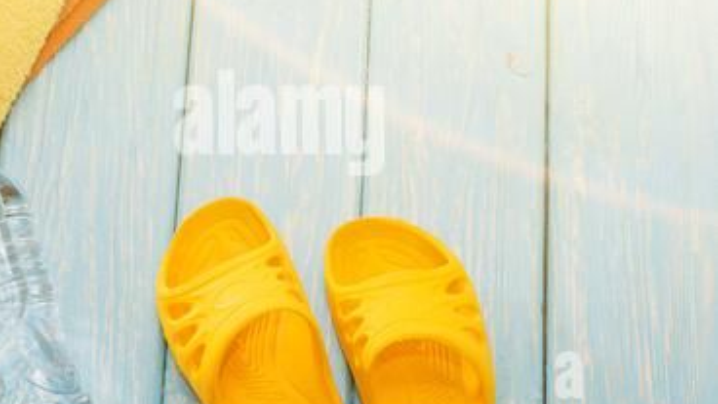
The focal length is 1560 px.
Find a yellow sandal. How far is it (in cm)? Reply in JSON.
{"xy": [242, 319], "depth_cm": 100.3}
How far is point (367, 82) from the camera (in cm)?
107.7
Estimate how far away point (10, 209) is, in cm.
104.7
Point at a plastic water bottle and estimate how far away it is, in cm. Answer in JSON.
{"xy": [4, 287], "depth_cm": 103.9}
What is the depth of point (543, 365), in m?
1.03
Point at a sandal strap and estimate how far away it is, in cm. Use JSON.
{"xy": [229, 309], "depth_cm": 101.2}
